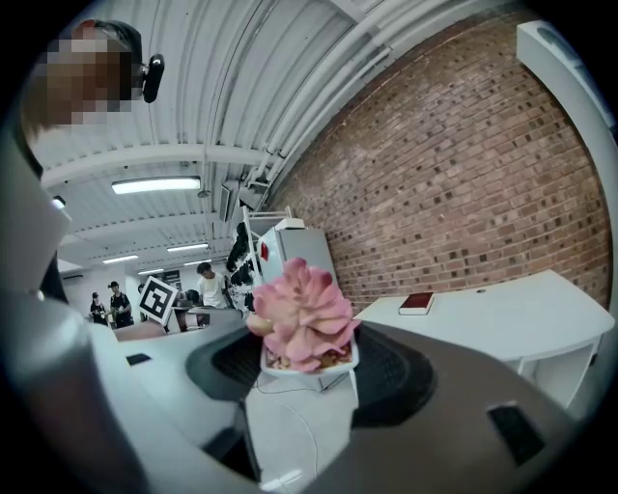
- Guess how far the small white pot seen at [309, 366] is from the lens.
- 6.7 centimetres.
- How far does the camera sit from the pink flower seen at [301, 314]?
- 7.5 centimetres.
- What depth would a depth sensor at the camera report for point [349, 199]?
- 126.9 centimetres.
- What is the range offset of point [257, 174] behind point [356, 129]?
- 76.4 centimetres.
- Next: point [367, 205] or point [293, 372], which is closer to the camera?
- Point [293, 372].
